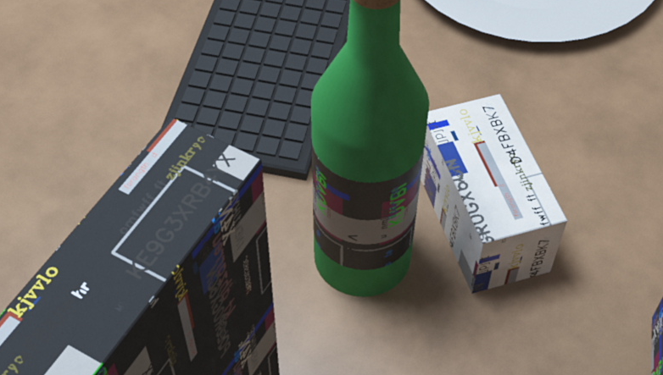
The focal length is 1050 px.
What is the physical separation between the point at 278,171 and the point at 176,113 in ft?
0.336

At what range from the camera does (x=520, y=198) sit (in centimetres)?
77.0

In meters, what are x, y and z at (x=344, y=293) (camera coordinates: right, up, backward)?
(0.010, -0.081, -0.806)

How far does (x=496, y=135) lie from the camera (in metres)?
0.803

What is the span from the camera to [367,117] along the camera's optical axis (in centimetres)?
64.2

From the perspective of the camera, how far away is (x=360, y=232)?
0.732m

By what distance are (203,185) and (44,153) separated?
0.402 metres

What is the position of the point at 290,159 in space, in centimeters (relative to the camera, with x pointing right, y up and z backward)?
(-3.4, 2.3, -86.3)

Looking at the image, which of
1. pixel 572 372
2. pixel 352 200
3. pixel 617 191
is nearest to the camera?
pixel 352 200

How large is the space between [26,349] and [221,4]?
54.8 centimetres

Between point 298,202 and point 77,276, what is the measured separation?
37.5 centimetres

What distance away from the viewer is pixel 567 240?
0.835 meters

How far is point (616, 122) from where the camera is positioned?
2.972ft

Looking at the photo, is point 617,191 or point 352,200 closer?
point 352,200

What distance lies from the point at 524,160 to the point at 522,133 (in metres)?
0.113

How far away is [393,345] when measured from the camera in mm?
781

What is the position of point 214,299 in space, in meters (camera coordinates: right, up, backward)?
(-0.062, -0.059, -0.558)

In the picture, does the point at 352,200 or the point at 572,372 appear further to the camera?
the point at 572,372

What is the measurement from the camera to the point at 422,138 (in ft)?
2.230

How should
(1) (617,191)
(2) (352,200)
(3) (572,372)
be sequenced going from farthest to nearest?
(1) (617,191)
(3) (572,372)
(2) (352,200)

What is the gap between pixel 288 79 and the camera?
0.910 metres

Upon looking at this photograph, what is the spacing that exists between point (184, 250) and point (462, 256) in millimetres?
350
